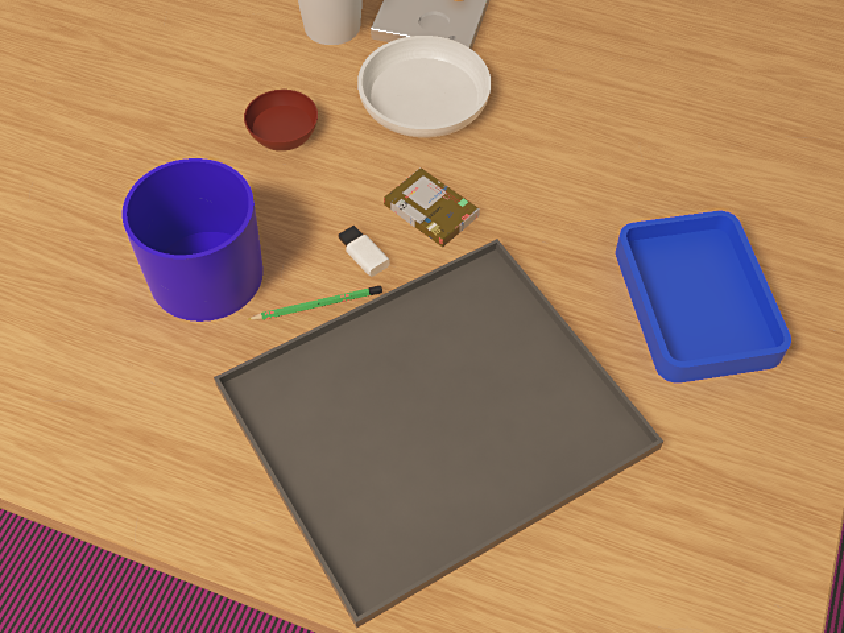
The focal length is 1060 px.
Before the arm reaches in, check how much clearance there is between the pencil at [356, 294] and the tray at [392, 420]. roughly 0.8 centimeters
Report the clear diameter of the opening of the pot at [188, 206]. roughly 9.6 centimeters
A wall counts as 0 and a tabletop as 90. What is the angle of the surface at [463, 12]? roughly 90°
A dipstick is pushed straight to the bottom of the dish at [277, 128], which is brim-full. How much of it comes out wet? roughly 1.5 centimeters
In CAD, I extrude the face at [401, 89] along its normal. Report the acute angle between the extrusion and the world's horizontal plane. roughly 90°
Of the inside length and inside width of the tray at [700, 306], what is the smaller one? roughly 9.7 centimeters
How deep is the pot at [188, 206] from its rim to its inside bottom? roughly 8.9 centimeters
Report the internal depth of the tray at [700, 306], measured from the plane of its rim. roughly 1.9 centimeters
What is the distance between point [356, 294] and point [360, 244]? roughly 5.0 centimeters
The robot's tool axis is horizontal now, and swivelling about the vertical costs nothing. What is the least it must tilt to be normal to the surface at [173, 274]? roughly 2°
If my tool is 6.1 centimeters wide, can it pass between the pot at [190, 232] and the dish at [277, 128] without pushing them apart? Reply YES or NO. YES
